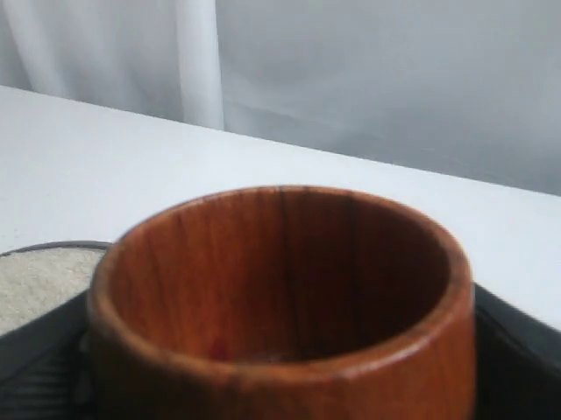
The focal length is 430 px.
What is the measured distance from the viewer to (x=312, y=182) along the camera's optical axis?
514 mm

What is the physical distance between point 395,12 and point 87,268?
0.477 metres

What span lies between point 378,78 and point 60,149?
1.492 ft

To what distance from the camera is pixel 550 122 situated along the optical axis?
54.0cm

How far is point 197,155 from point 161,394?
52.6cm

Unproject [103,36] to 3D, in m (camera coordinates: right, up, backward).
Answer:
(-0.307, 0.275, -0.762)

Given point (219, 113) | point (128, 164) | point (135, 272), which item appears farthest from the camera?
point (219, 113)

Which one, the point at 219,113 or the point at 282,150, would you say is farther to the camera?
the point at 219,113

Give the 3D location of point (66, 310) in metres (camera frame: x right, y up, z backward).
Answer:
(-0.043, -0.024, -0.088)

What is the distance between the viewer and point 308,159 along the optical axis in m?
0.559

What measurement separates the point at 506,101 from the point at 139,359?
0.596 metres

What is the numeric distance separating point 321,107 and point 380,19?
0.167 m

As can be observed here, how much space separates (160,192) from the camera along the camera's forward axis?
0.504 metres

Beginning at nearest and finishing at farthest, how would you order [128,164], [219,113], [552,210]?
[552,210]
[128,164]
[219,113]

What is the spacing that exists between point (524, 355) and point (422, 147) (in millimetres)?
608

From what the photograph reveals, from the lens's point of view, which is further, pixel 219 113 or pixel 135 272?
pixel 219 113

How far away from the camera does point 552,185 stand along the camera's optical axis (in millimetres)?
578

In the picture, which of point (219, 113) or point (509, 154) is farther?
point (219, 113)

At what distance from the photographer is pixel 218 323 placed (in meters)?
0.120

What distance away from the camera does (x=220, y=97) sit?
72.2 cm

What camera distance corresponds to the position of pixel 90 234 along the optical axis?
442 mm

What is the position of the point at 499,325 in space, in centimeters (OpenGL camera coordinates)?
(4.0, -2.4, -8.0)

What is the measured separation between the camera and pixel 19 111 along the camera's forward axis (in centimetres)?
69.9
